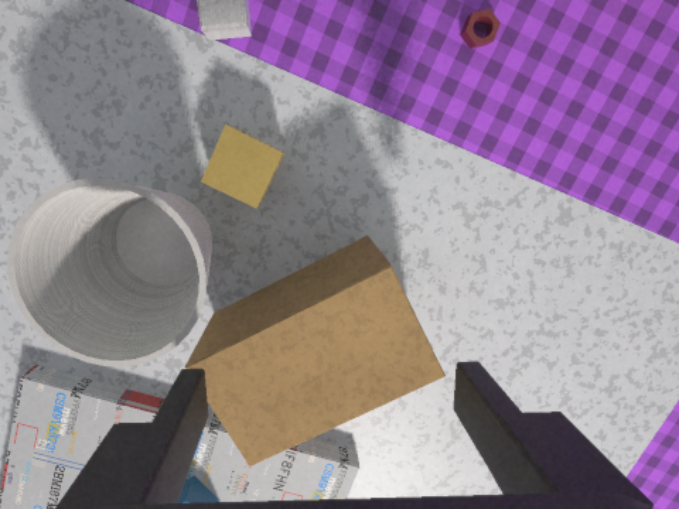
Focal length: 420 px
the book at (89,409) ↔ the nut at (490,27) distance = 32.0 cm
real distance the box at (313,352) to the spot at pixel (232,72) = 15.6 cm
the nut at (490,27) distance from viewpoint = 23.2 cm
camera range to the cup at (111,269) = 23.1 cm
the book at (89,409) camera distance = 25.1 cm
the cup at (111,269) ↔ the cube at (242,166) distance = 9.9 cm
